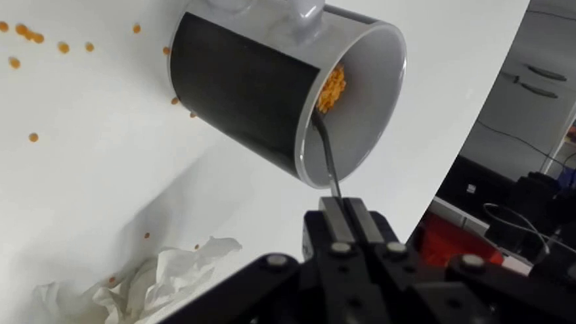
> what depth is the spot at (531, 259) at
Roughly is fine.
The camera is 178 cm from the spot at (531, 259).
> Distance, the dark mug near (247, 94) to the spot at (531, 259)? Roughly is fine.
That's roughly 187 cm.
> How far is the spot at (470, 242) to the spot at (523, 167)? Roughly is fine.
137 cm
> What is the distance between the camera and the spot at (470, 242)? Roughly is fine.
345 cm or so.
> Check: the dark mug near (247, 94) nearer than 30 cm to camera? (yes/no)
Yes.
